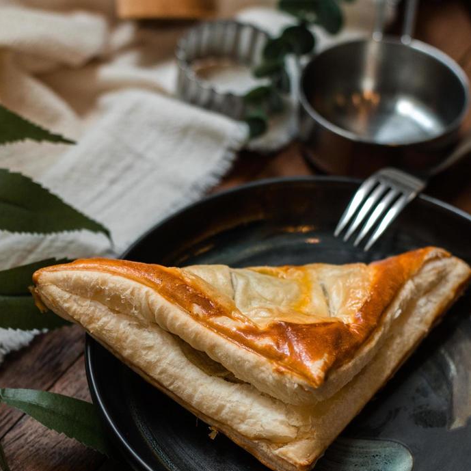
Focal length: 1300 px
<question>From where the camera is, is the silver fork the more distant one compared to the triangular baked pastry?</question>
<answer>Yes</answer>
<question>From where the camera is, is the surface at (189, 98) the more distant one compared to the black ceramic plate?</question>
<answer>Yes</answer>
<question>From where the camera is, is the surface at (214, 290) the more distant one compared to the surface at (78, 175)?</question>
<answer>No</answer>
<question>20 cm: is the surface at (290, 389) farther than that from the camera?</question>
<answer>Yes</answer>
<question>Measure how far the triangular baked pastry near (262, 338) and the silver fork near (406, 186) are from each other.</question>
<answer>14 cm</answer>
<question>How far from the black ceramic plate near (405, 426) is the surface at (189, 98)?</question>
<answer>25 cm</answer>
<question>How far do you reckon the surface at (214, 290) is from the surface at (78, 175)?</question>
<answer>15 cm</answer>
